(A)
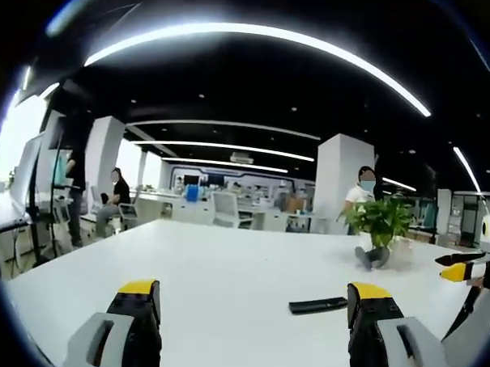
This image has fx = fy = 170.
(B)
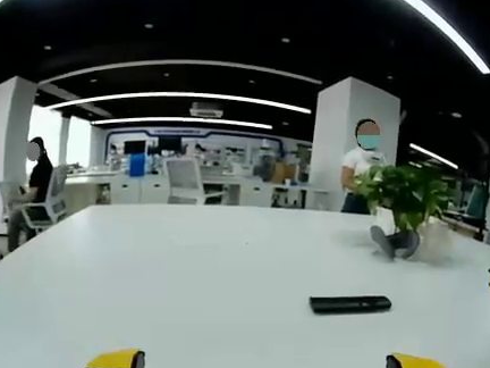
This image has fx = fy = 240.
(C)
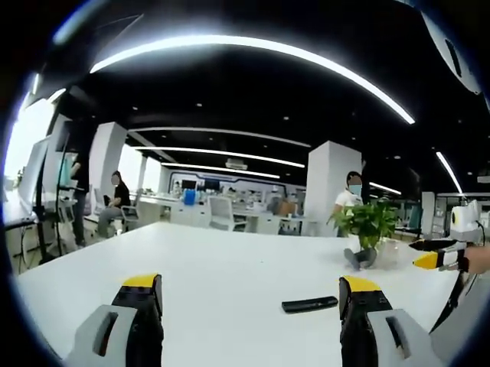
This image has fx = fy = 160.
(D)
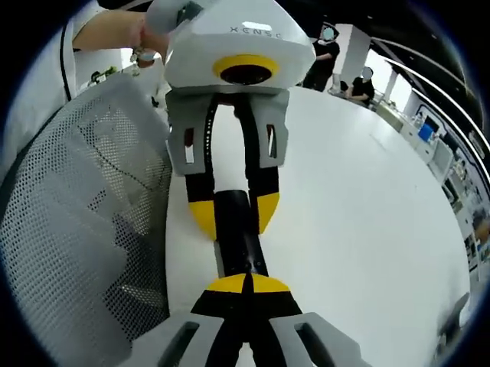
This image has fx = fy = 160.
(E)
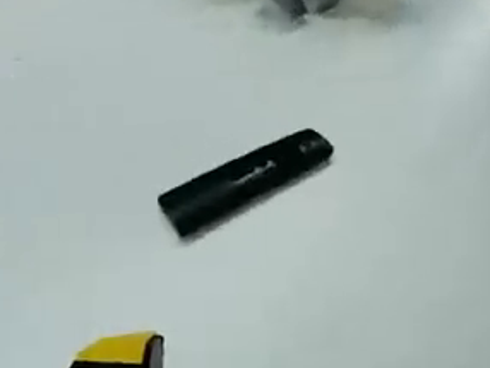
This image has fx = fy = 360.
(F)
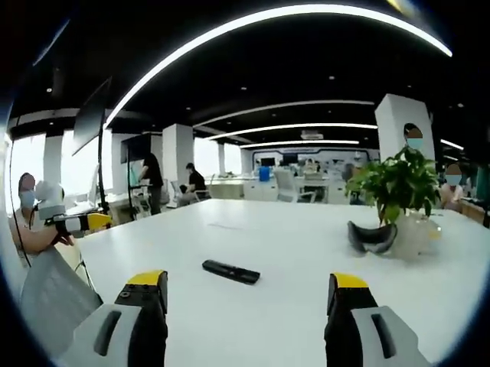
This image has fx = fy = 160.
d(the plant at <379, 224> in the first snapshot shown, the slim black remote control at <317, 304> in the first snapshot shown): 0.506 metres
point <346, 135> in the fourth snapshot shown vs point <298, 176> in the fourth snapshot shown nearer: Point <298, 176> in the fourth snapshot shown
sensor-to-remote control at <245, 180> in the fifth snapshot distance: 0.273 metres
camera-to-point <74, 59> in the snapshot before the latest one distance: 0.402 metres
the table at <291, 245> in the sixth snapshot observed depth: 0.492 metres
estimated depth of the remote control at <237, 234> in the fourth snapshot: 0.152 metres
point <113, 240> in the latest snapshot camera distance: 0.495 metres
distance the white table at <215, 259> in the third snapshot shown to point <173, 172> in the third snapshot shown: 4.364 metres
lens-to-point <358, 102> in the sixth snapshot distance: 2.271 metres
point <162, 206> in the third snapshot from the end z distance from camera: 0.201 metres
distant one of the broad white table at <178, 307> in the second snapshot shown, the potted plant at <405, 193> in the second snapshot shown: The potted plant
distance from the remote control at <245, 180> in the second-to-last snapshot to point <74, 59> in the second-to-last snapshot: 0.295 metres
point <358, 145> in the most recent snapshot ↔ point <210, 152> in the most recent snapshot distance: 4.671 metres
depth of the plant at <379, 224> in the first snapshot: 0.553 metres
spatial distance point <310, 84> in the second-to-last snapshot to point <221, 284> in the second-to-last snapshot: 0.254 metres
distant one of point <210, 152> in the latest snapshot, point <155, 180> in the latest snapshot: Point <210, 152> in the latest snapshot
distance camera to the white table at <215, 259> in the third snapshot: 0.582 metres
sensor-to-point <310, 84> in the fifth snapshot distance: 0.392 metres
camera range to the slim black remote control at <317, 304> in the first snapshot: 0.283 metres
